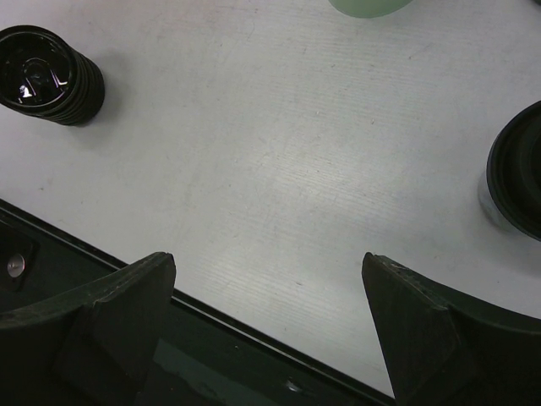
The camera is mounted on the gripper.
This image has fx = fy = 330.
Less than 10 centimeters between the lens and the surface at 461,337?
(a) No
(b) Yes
b
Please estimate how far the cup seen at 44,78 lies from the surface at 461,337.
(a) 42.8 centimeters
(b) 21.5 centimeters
a
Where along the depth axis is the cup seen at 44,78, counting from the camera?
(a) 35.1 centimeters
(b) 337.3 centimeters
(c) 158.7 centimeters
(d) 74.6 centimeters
a
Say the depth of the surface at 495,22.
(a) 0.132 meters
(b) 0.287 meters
b
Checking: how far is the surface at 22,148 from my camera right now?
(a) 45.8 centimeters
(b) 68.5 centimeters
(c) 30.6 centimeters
a
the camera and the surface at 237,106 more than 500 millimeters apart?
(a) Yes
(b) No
b
